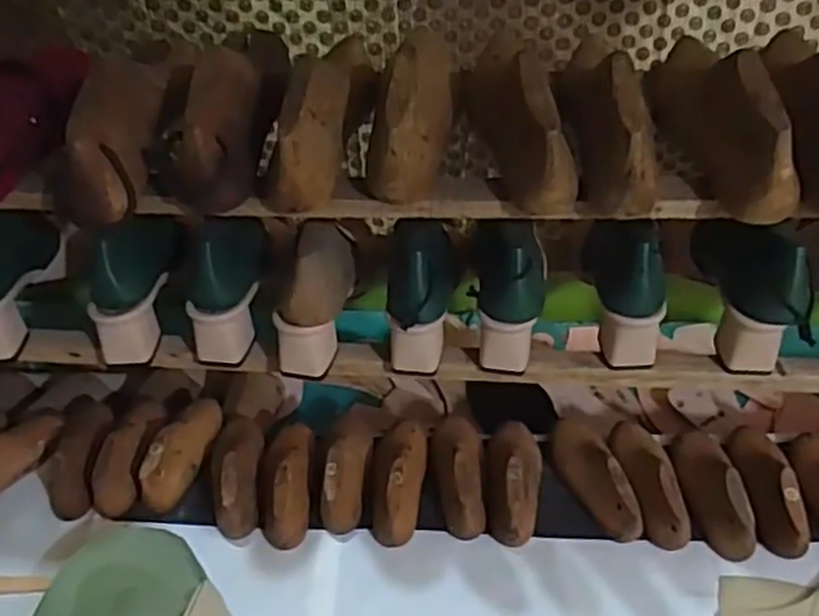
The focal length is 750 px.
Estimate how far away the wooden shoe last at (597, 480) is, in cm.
71.6
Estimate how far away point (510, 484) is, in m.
0.69
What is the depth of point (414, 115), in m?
0.59
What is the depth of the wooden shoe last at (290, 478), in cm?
72.7
